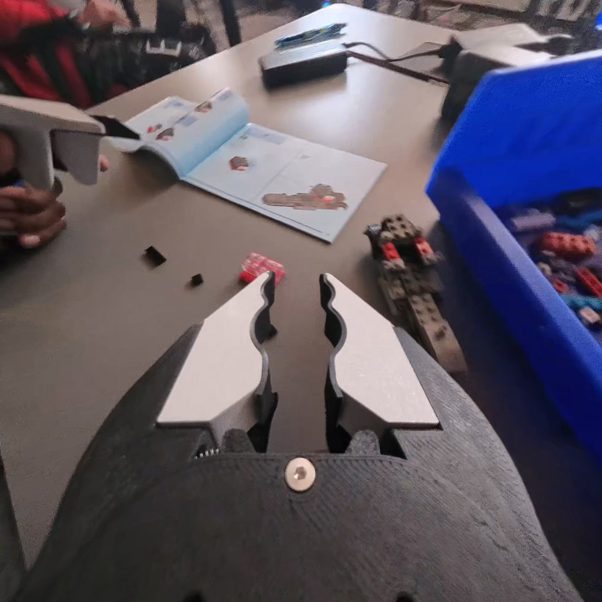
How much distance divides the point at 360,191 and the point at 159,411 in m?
0.26

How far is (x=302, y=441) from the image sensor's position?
0.15 meters

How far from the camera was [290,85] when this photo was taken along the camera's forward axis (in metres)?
0.38

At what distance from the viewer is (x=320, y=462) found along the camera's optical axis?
0.05 meters

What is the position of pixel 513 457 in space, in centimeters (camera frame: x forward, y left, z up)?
(14.3, -12.0, -8.9)

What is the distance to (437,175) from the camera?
0.633 feet

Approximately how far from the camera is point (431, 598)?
3.8 cm

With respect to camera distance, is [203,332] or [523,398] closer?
[203,332]

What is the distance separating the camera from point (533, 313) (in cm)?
13.5

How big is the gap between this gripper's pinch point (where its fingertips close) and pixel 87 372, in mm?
176

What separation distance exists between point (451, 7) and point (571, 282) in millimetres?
4217

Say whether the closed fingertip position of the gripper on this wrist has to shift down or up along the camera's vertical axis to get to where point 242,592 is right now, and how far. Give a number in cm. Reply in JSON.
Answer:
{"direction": "down", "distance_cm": 5.8}

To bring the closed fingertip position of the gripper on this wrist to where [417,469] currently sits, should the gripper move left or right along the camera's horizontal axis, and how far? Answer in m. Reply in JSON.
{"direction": "right", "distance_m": 0.025}

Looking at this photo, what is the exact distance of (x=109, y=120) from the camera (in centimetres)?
22.0

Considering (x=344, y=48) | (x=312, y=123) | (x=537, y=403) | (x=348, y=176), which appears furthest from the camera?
(x=344, y=48)

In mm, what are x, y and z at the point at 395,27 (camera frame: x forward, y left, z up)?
(456, -170, 494)

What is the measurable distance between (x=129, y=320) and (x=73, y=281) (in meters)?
0.08

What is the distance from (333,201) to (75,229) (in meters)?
0.27

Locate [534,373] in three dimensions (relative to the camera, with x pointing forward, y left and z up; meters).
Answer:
(0.163, -0.151, -0.047)

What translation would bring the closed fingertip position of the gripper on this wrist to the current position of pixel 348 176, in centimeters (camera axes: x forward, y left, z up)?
(11.7, -5.3, 11.8)

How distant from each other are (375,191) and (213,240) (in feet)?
0.55

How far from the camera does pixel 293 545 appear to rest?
0.137 feet

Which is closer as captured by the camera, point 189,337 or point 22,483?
point 189,337

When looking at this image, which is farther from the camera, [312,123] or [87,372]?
[312,123]

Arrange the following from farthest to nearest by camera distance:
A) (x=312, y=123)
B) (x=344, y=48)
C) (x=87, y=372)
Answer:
(x=344, y=48), (x=312, y=123), (x=87, y=372)

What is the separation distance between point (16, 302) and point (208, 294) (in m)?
0.18

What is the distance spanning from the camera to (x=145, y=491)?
0.05 metres
